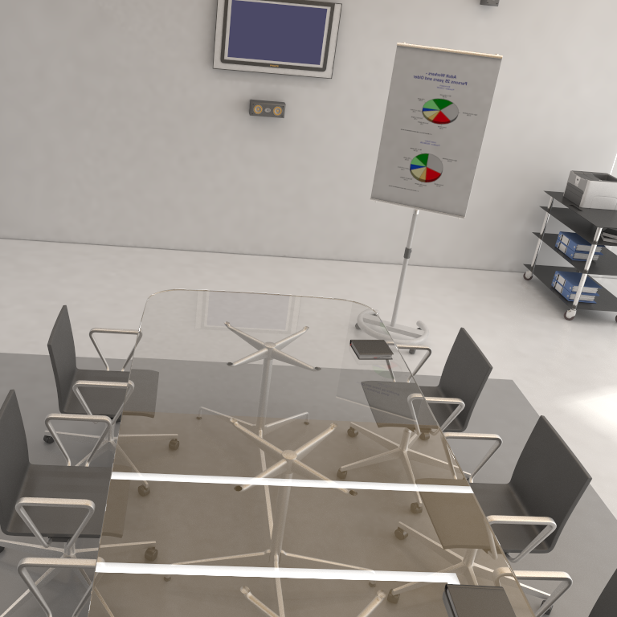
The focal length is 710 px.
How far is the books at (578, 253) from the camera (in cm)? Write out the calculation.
Opposite edges: (555, 246), (600, 256)
Real size ≈ 40.1 cm
Size in the image = sqrt((600 - 555)^2 + (256 - 246)^2) = 46 px
Depth = focal length * real size / size in the image = 710 * 40.1 / 46 = 618.9 cm
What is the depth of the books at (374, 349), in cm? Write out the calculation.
Opposite edges: (352, 349), (391, 350)
Real size ≈ 20.2 cm
Size in the image = sqrt((391 - 352)^2 + (350 - 349)^2) = 39 px
Depth = focal length * real size / size in the image = 710 * 20.2 / 39 = 367.7 cm
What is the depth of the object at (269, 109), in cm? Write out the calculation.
Opposite edges: (249, 107), (285, 110)
Real size ≈ 31.1 cm
Size in the image = sqrt((285 - 249)^2 + (110 - 107)^2) = 36 px
Depth = focal length * real size / size in the image = 710 * 31.1 / 36 = 613.4 cm
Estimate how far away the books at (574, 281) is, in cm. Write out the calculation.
Opposite edges: (553, 280), (599, 285)
Real size ≈ 40.0 cm
Size in the image = sqrt((599 - 553)^2 + (285 - 280)^2) = 46 px
Depth = focal length * real size / size in the image = 710 * 40.0 / 46 = 617.4 cm
